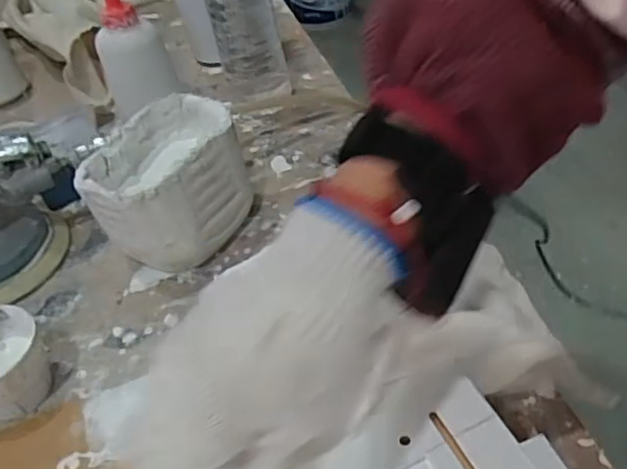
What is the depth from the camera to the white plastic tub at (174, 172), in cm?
46.9
